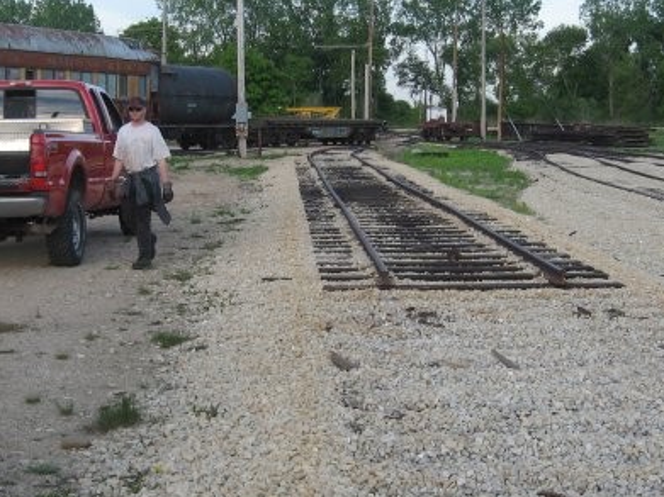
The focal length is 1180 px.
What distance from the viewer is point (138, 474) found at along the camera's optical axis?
5.37 meters

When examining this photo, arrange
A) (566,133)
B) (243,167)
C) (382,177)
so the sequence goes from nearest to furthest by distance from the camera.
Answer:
(382,177) < (243,167) < (566,133)

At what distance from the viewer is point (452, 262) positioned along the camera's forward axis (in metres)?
11.8

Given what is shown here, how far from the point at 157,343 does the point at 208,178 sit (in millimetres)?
20244

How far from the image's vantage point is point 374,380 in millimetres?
6956

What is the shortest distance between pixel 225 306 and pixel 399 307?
160cm

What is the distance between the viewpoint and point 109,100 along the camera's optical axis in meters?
14.8

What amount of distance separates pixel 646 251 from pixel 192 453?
8.79 meters

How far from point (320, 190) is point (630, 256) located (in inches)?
429

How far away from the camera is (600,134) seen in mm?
54618

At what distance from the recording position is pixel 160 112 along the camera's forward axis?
4083 cm

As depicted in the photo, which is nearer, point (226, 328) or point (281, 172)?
point (226, 328)

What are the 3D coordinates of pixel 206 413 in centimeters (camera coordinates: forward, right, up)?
(643, -69, -90)

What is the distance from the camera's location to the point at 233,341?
27.5 feet

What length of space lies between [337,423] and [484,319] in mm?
3038

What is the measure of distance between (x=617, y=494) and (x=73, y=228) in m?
8.51

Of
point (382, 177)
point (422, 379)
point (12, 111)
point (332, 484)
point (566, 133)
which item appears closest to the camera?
point (332, 484)

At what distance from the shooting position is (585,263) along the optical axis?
1154cm

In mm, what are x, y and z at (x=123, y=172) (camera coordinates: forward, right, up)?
(12495, -2224, 814)

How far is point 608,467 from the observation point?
530cm

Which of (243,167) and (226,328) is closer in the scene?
(226,328)

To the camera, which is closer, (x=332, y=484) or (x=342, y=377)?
(x=332, y=484)

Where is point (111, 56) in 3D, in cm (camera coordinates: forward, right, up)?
(3719, -699, 608)
